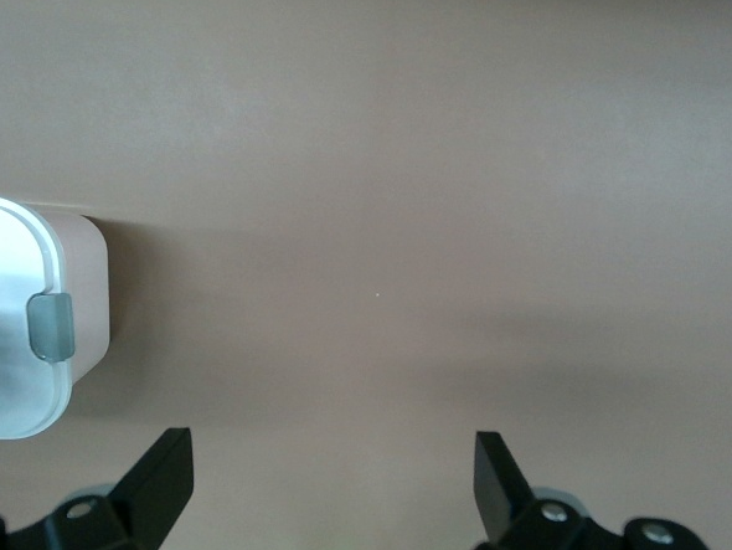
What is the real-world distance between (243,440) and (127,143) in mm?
397

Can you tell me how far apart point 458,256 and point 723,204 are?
13.20 inches

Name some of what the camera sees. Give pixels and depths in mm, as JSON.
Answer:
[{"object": "box", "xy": [21, 342], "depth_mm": 443}]

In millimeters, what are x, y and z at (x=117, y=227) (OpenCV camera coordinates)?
(-302, -57, 581)

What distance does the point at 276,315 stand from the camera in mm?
602

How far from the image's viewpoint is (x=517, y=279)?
0.597 m

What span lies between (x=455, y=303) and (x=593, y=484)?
319 mm

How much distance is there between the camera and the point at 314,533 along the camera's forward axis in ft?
2.147

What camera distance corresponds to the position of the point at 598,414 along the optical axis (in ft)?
2.061

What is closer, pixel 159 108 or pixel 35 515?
pixel 159 108

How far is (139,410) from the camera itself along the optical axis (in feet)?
2.040

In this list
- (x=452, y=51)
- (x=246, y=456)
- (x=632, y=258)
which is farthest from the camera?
(x=246, y=456)

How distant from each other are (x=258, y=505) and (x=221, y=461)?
0.080 meters

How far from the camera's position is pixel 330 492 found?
64.4 centimetres

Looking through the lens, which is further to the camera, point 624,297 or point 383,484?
point 383,484

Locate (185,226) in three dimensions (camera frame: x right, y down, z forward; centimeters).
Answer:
(-21.9, -5.9, 58.2)

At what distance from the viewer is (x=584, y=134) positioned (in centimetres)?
56.7

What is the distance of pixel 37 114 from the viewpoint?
0.557 m
